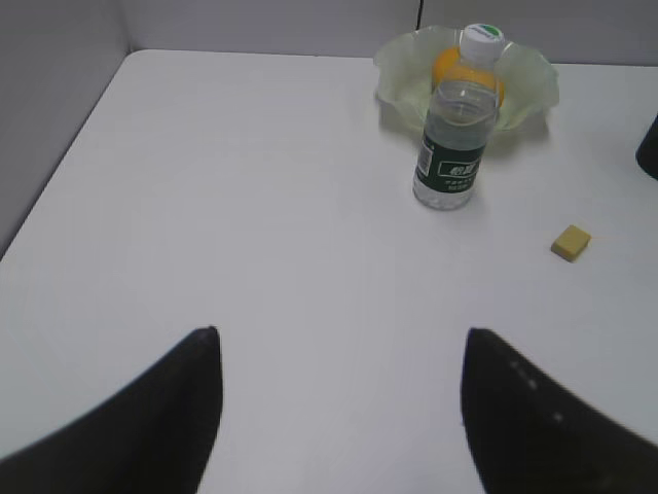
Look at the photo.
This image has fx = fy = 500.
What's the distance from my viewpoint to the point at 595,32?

Roughly 0.67 meters

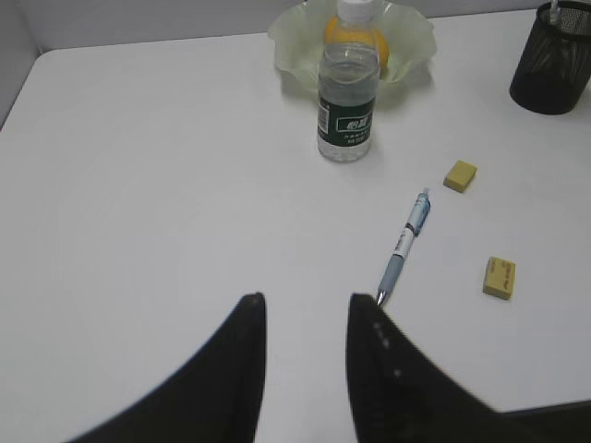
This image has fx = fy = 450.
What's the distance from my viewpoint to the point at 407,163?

Roughly 0.50 meters

